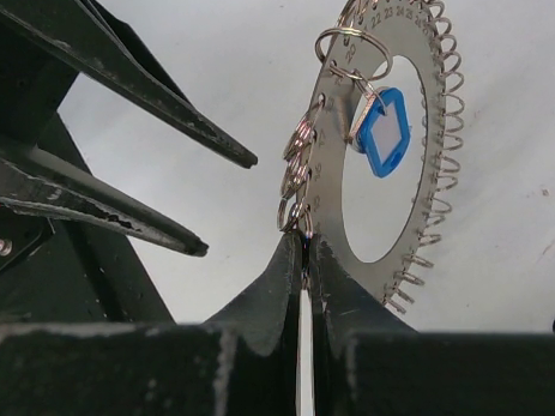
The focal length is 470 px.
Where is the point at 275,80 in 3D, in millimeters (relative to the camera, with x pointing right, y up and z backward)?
(-2, 102, -373)

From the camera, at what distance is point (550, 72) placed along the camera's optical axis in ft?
0.991

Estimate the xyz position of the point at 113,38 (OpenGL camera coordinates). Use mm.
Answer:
(-43, 45, -125)

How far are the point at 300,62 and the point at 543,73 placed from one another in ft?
0.585

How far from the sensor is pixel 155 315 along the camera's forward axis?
1.153 ft

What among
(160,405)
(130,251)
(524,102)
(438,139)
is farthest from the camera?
(130,251)

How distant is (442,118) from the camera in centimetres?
23.2

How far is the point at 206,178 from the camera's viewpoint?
36.8cm

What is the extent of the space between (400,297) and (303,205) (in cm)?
17.6

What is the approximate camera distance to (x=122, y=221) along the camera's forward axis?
133 mm

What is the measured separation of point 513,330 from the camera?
0.875 feet

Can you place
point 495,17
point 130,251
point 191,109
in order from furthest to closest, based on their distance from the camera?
1. point 130,251
2. point 495,17
3. point 191,109

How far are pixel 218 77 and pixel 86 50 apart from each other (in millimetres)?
279

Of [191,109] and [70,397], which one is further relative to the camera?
[191,109]

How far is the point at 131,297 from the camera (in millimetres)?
364

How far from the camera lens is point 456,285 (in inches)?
11.20

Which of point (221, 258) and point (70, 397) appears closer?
point (70, 397)

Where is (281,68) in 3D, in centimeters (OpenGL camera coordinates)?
(0.3, 11.2, -37.5)

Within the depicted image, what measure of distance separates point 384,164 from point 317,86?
5.0cm

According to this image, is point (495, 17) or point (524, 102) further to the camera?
point (495, 17)

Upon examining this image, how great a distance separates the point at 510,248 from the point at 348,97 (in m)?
0.187

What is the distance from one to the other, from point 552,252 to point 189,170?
0.262 metres

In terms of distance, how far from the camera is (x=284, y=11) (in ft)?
1.282
